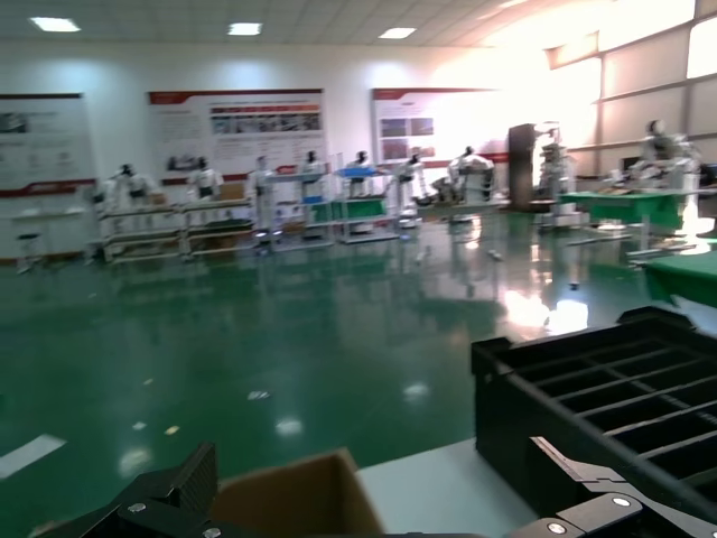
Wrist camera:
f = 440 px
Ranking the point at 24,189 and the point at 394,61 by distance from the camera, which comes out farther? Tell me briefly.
The point at 394,61 is farther.
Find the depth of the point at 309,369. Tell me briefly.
I'd estimate 2.6m.
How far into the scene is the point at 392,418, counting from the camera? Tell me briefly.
The point at 392,418 sits about 2.1m away.
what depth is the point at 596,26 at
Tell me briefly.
6.8m, roughly.
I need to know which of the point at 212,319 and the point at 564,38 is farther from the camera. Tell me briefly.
The point at 564,38.
